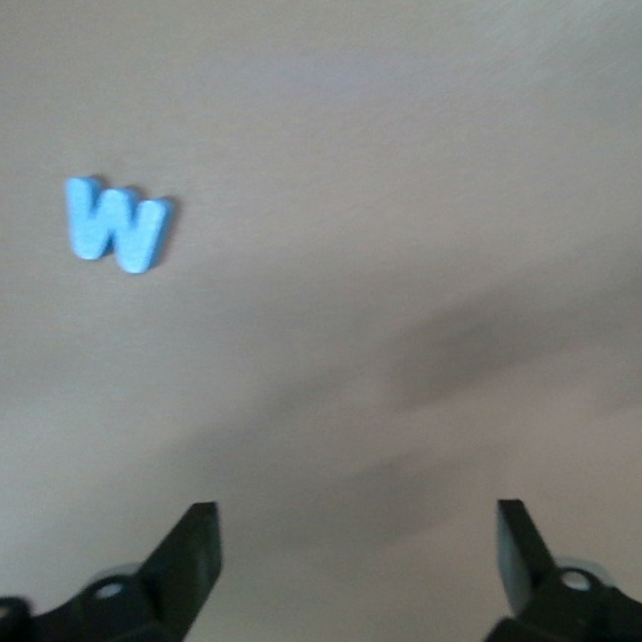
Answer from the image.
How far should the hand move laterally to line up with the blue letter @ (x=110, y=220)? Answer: 9.9 cm to the left
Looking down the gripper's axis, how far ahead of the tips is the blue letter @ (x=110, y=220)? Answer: Approx. 4.8 cm
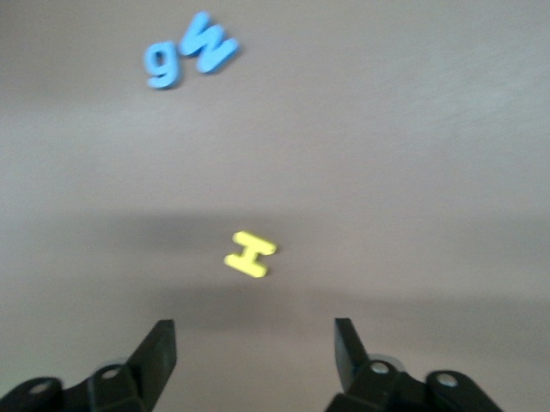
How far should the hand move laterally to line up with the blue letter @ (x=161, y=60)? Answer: 7.9 cm to the left
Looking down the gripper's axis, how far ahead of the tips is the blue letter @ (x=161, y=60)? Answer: Approx. 11.4 cm
